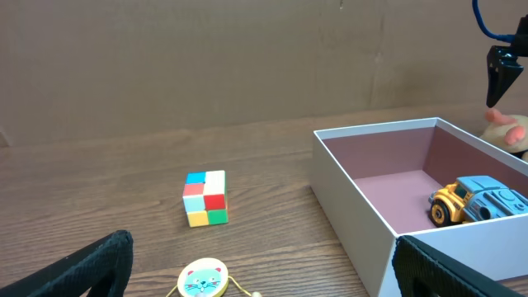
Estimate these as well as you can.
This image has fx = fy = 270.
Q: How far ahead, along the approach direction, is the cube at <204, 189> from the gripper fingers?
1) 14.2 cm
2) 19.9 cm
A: 2
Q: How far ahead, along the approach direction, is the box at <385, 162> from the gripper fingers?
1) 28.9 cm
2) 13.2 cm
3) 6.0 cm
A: 1
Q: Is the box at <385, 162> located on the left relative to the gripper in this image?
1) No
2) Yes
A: 1
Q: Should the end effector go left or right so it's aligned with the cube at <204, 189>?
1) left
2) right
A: 1
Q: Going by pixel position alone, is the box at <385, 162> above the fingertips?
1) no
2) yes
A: 2
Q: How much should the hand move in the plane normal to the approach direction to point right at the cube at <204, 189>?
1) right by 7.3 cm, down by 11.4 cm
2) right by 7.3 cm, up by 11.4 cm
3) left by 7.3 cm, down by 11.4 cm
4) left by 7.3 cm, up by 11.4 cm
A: 3
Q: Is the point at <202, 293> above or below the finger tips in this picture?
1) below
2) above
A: 1
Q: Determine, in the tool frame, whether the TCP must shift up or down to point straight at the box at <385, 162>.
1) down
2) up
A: 1
